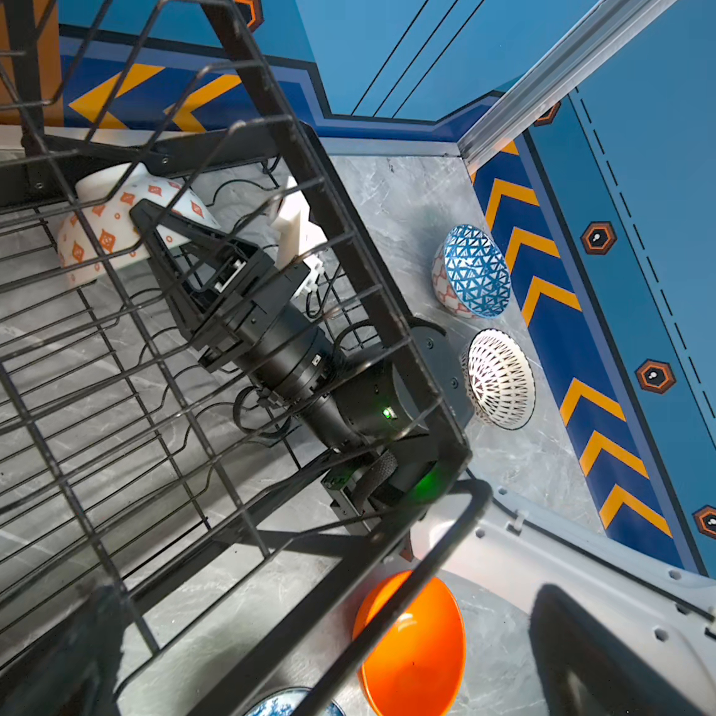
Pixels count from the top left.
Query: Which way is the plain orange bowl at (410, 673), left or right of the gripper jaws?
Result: right
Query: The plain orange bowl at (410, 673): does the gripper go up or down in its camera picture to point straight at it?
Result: down
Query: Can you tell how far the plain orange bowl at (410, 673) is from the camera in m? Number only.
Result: 0.386
